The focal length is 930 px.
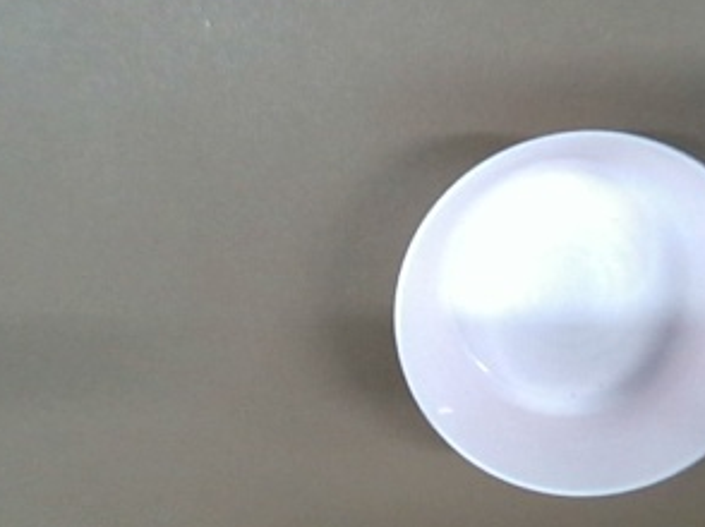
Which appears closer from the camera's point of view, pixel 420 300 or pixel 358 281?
pixel 420 300

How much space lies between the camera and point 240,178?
33.2 cm

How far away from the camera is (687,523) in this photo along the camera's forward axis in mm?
340

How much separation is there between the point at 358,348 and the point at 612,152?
116 mm

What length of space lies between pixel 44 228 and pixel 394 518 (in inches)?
6.61

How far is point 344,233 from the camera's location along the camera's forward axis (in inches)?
13.07

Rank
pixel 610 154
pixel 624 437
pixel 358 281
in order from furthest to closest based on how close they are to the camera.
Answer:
1. pixel 358 281
2. pixel 624 437
3. pixel 610 154

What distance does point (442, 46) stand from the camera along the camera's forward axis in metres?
0.316

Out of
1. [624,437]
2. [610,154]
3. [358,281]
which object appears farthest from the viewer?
[358,281]

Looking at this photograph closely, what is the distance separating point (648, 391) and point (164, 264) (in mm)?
177

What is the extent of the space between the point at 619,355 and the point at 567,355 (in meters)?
0.018

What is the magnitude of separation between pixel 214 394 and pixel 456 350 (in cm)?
9.2

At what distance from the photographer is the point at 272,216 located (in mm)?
333

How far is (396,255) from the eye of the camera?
1.089 ft

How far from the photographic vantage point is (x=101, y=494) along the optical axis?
36.0 centimetres

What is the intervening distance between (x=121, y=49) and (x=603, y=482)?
0.219 m

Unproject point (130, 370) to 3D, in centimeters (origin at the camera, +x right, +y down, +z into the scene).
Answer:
(-8.2, 3.9, 35.0)

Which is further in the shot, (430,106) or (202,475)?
(202,475)

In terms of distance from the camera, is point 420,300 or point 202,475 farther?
point 202,475

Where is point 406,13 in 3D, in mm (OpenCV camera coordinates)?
(19, -85, 315)

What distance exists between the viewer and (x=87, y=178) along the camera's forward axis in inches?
13.27

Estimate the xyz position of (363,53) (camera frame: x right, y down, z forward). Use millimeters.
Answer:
(4, -72, 319)

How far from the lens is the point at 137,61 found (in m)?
0.327
